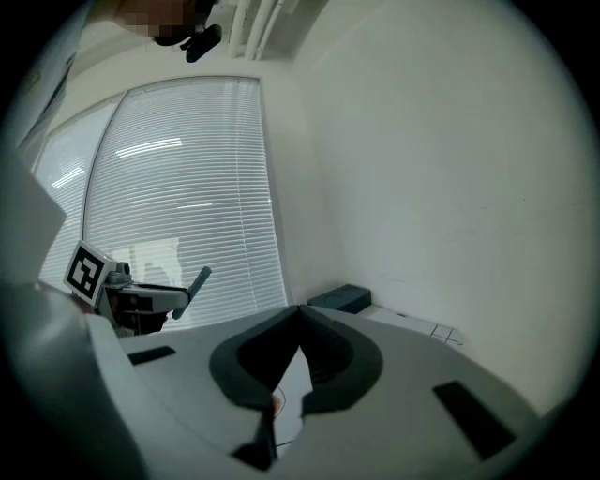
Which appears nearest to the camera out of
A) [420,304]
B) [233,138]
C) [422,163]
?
[422,163]

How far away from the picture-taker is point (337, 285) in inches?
29.13

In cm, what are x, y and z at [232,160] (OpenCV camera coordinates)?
(-34.5, -39.5, 62.9)

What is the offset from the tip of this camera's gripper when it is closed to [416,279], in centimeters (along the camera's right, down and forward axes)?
(37.0, 7.8, 25.6)

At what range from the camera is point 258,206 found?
2.179ft

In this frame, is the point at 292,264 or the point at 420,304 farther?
the point at 292,264

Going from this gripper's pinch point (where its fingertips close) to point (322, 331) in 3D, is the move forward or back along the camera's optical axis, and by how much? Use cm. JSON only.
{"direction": "back", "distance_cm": 3.1}

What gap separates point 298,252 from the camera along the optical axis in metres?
0.683

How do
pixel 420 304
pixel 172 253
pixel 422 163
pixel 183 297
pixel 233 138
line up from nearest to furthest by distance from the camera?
pixel 183 297, pixel 422 163, pixel 420 304, pixel 172 253, pixel 233 138

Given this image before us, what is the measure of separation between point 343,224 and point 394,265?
0.292m

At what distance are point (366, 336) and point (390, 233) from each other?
471mm

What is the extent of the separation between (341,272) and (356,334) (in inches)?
26.50

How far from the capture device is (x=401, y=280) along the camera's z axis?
0.411 meters

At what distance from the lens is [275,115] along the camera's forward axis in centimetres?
70.1

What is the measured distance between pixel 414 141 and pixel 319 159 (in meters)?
0.516

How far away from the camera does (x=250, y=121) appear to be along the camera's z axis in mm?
671

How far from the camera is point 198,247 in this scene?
21.64 inches

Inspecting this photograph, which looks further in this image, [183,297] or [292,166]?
[292,166]

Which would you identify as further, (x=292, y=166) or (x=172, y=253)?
(x=292, y=166)

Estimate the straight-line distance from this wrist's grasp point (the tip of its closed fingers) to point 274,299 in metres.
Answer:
0.613

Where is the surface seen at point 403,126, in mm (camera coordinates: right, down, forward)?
(315, -345, 308)

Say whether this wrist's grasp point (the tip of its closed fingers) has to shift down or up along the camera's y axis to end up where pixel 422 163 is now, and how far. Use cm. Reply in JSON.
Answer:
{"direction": "up", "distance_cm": 26.3}

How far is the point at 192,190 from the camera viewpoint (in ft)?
1.806

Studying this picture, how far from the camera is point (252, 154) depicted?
2.191ft

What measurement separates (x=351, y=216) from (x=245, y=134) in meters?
0.719

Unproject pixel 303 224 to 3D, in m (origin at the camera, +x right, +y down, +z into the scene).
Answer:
(0.012, -0.069, 0.704)

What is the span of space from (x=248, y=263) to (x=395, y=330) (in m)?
0.641
